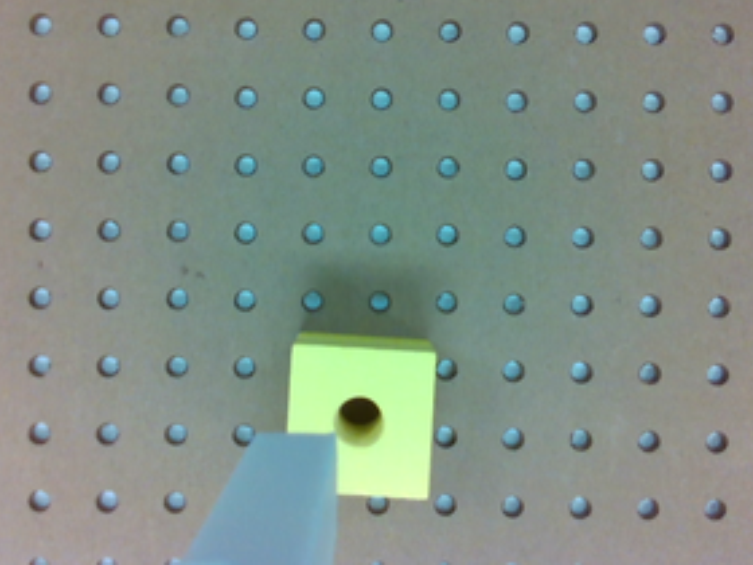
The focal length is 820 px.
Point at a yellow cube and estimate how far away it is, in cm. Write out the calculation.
Pixel: (364, 388)
Endpoints: (356, 493), (365, 337)
Size in the image = √((365 − 356)² + (493 − 337)²) = 156 px
True size ≈ 5.3 cm
Depth = focal length × true size ÷ size in the image = 820 × 5.3 ÷ 156 = 27.9 cm
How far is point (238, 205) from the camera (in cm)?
30.9
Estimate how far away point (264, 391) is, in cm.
31.0
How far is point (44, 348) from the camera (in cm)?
30.9
